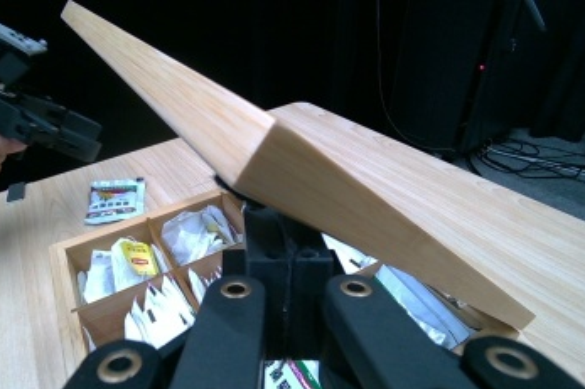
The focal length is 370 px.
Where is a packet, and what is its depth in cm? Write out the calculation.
Position in the image: (117, 204)
Endpoints: (90, 203), (144, 198)
Apparent size = √((144 − 90)² + (203 − 198)²) = 54 px
Actual size ≈ 6.8 cm
Distance = focal length × actual size / apparent size = 370 × 6.8 / 54 = 46.6 cm
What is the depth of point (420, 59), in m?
1.50
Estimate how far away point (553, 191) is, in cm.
154.8
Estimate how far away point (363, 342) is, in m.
0.06
